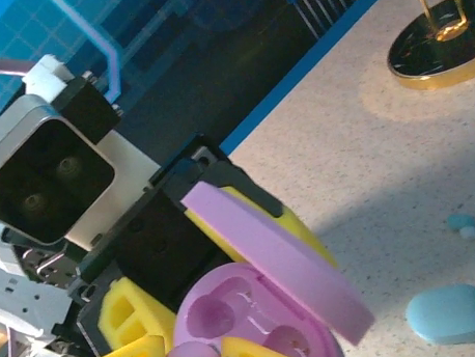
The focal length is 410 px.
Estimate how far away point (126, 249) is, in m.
0.176
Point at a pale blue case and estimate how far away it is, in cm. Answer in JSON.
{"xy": [449, 313], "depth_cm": 30.2}
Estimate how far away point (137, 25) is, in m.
0.662
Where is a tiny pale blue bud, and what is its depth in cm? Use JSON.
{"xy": [459, 225], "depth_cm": 35.1}
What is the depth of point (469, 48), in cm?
44.9
